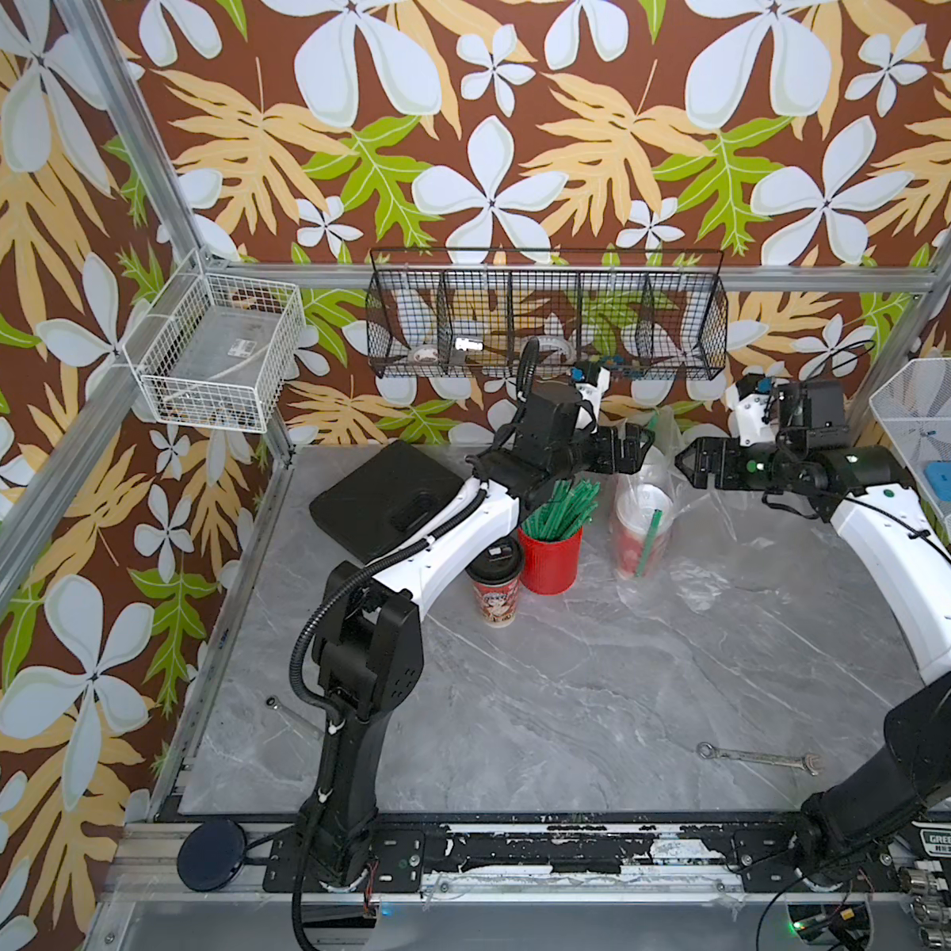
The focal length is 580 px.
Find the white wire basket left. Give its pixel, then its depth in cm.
(209, 349), 88.0 cm
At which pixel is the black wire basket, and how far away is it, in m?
(473, 312), 1.011 m
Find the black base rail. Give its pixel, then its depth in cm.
(422, 853), 75.9 cm
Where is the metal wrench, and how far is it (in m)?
(707, 750), 0.849 m
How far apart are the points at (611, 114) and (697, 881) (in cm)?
101.5
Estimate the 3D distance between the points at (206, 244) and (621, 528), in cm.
79.7
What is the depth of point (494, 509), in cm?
61.8
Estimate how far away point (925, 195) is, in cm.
87.2
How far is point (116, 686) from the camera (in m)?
0.768
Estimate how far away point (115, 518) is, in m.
0.763
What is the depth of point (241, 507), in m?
1.107
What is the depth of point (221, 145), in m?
0.812
